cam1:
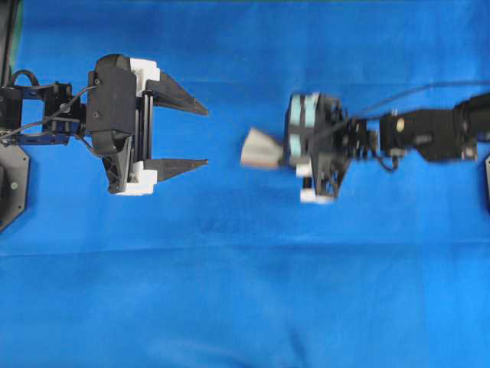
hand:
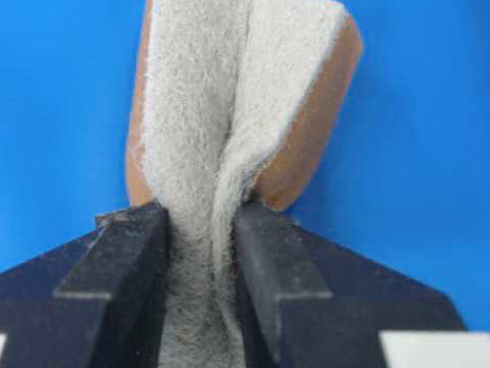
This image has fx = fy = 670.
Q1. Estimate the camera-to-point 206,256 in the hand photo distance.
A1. 12.4 cm.

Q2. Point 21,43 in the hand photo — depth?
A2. 16.9 cm.

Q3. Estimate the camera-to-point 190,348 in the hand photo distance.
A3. 13.2 cm.

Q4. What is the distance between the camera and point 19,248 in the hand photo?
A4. 16.3 cm.

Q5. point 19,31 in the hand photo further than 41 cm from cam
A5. No.

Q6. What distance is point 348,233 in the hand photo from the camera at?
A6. 16.8 cm.

